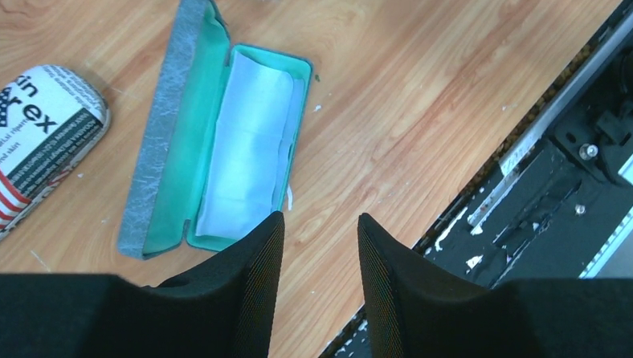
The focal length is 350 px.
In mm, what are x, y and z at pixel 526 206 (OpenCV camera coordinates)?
(185, 24, 301)

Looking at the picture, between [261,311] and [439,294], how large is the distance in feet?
0.16

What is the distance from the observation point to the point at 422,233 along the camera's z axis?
29.1cm

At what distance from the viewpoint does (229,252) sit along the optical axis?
0.10 metres

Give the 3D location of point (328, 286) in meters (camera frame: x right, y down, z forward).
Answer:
(0.010, 0.087, 0.283)

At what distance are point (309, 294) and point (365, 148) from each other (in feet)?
0.42

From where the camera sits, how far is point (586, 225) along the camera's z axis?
0.979 feet

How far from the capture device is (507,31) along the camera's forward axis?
30.5 centimetres

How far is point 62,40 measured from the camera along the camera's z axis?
0.897 ft

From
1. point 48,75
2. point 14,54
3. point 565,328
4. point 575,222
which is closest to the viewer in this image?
point 565,328

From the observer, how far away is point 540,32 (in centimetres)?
30.8

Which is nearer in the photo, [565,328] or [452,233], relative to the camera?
[565,328]

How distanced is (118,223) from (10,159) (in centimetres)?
8.0

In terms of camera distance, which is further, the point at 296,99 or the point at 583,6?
the point at 583,6

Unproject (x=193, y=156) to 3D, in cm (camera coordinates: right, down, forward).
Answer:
(-8.6, -1.6, 24.2)

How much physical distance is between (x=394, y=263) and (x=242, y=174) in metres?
0.20

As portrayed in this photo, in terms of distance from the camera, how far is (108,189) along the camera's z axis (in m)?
0.27

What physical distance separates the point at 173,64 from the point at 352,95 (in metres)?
0.15

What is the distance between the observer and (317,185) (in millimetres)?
286

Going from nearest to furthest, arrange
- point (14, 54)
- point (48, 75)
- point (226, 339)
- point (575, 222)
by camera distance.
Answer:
point (226, 339), point (48, 75), point (14, 54), point (575, 222)

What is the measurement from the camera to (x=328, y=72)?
0.29m

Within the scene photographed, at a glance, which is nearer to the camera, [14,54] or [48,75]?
[48,75]

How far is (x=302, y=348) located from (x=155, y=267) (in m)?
0.13
